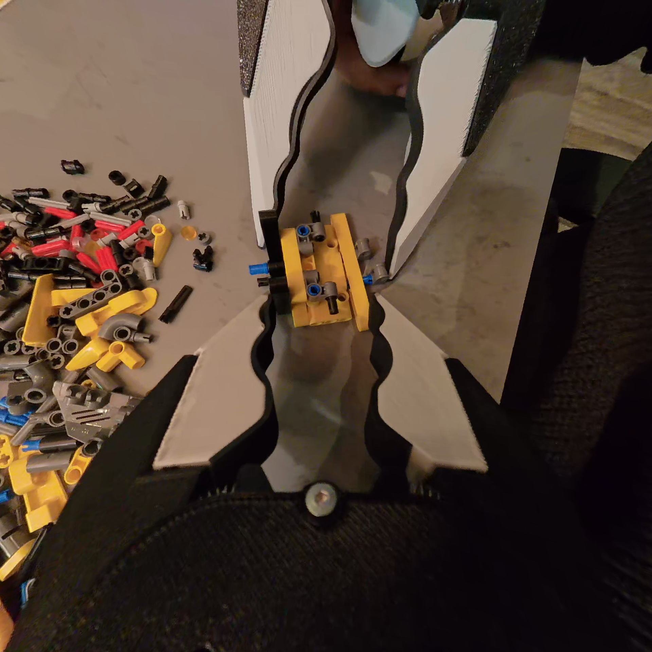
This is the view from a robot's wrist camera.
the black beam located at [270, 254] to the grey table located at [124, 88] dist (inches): 6
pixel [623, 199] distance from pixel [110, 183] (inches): 11
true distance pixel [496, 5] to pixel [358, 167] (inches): 4
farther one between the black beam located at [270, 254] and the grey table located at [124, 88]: grey table
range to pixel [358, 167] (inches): 7
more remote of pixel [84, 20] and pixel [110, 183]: pixel [84, 20]
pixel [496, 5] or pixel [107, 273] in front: pixel [496, 5]
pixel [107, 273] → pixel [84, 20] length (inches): 8
